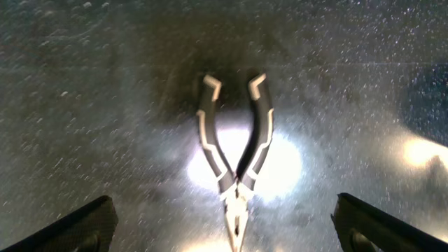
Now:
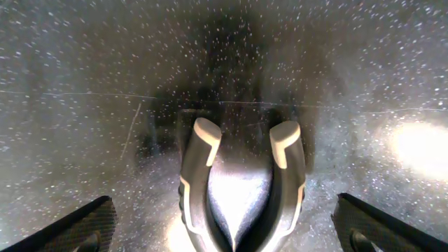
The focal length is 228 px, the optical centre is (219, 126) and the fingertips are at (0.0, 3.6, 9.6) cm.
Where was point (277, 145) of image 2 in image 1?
[252, 84]
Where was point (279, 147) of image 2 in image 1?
[253, 85]
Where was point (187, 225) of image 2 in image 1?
[203, 144]
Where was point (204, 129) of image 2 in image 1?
[210, 79]
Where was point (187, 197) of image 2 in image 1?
[203, 121]
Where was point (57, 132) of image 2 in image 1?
[123, 92]
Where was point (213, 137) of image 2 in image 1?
[215, 82]
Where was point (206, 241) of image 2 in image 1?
[215, 155]
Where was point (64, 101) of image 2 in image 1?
[129, 72]
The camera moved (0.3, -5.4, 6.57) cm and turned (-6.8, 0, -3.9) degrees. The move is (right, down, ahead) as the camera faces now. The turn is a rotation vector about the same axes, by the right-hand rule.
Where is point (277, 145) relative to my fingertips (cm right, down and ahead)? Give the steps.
Same point in image 1: (252, 84)
Lens distortion: small
With the camera's turn undone = (252, 84) rotated by (6.8, 0, 3.9) degrees = (257, 58)
Shift in y = 58 - 145 = -87 px
Pixels from centre = 58 - 126 = -68 px
Depth = (focal length · move down - pixels from centre · move ahead) / shift = (228 · (-5.4) - (-68) · 6.57) / (-87) = (-1231.2 - (-446.76)) / (-87) = -784.44 / (-87) = 9.0 cm
Right of the camera = (x - centre x) · depth / focal length = (277 - 219) · 9.0 / 228 = 2.3 cm
Down from the camera = (y - centre y) · depth / focal length = (145 - 126) · 9.0 / 228 = 0.8 cm
From the fingertips = (right, down, depth) - fingertips = (2.3, 0.8, 9.0) - (0.0, 3.6, 9.6) = (2.3, -2.8, -0.6) cm
Would closing now pinch that exact spot? no
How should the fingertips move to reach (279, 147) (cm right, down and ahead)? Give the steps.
Same point in image 1: (253, 85)
Lens distortion: small
With the camera's turn undone = (253, 85) rotated by (6.8, 0, 3.9) degrees = (258, 59)
Shift in y = 59 - 147 = -88 px
Pixels from centre = 59 - 126 = -67 px
Depth = (focal length · move down - pixels from centre · move ahead) / shift = (228 · (-5.4) - (-67) · 6.57) / (-88) = (-1231.2 - (-440.19)) / (-88) = -791.01 / (-88) = 9.0 cm
Right of the camera = (x - centre x) · depth / focal length = (279 - 219) · 9.0 / 228 = 2.4 cm
Down from the camera = (y - centre y) · depth / focal length = (147 - 126) · 9.0 / 228 = 0.8 cm
From the fingertips = (right, down, depth) - fingertips = (2.4, 0.8, 9.0) - (0.0, 3.6, 9.6) = (2.4, -2.8, -0.6) cm
Would closing now pinch that exact spot? no
